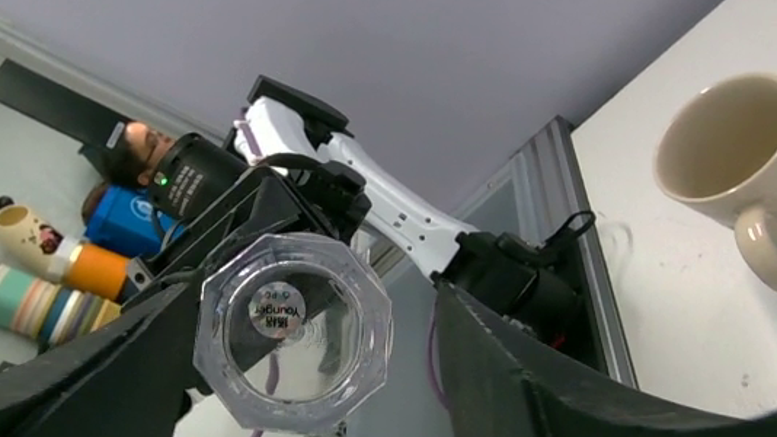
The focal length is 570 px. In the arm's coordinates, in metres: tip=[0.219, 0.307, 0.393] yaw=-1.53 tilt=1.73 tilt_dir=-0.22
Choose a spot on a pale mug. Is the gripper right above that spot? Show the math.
Pale mug: pixel (722, 153)
Spot straight below the gripper: below the image
Error right in the image ≈ 0.080 m
Error up in the image ≈ 0.256 m
Image right, in the arm's axes = (cos(yaw), sin(yaw)) = (cos(-1.53), sin(-1.53)) = (0.041, -0.999)
Image up, in the arm's axes = (-sin(yaw), cos(yaw)) = (0.999, 0.041)
Move = error right × image right + error up × image up = 0.080 × (0.041, -0.999) + 0.256 × (0.999, 0.041) = (0.259, -0.069) m
Target = tip + move = (0.219, 0.307) + (0.259, -0.069) = (0.478, 0.238) m
Distance to move = √(0.259² + (-0.069)²) = 0.268 m
Lined up (within 0.02 m)? 0.268 ≥ 0.02, so no
